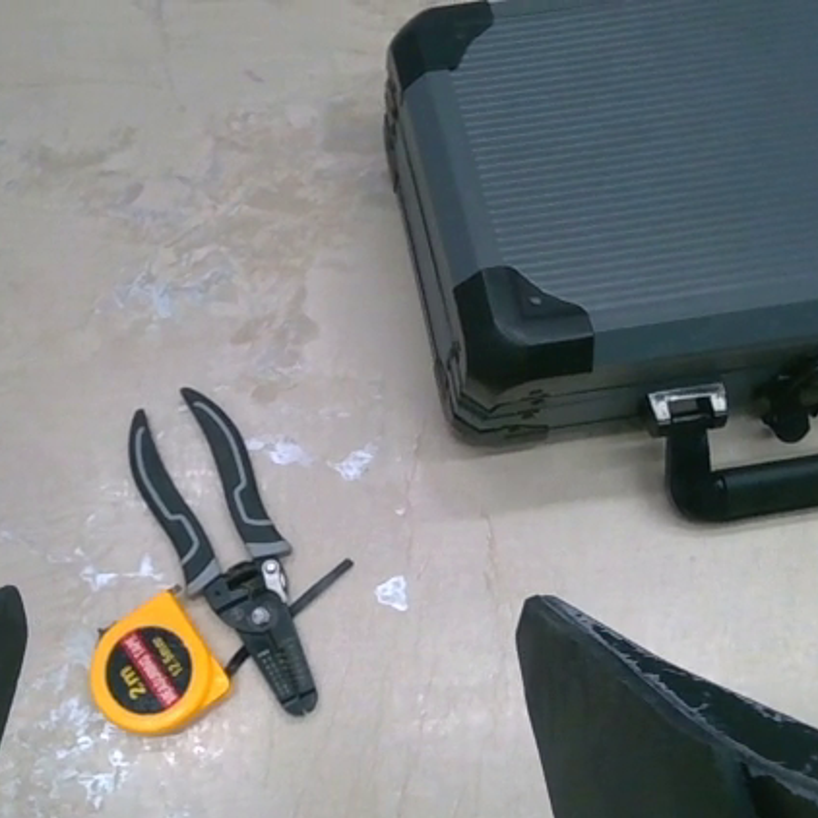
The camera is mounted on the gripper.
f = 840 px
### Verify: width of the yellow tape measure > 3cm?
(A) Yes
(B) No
(A)

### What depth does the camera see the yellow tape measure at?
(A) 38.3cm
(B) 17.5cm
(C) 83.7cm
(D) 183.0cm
(A)

